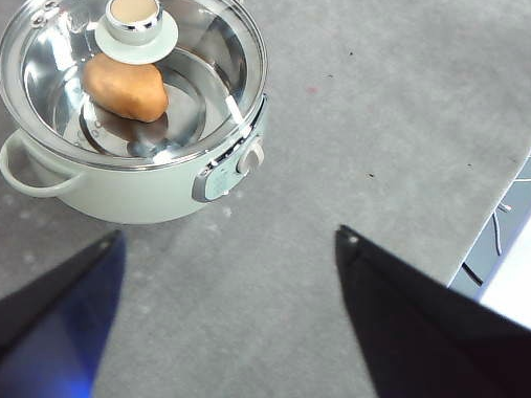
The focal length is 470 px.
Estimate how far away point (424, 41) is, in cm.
66.5
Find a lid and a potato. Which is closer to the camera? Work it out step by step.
Lid: pixel (139, 13), depth ≈ 38.6 cm
Potato: pixel (130, 91), depth ≈ 47.4 cm
Comparison: 38.6 < 47.4
Closer: lid
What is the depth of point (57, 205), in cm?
49.8
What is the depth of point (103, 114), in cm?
51.4
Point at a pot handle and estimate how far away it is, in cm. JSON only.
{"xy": [16, 141], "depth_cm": 40.2}
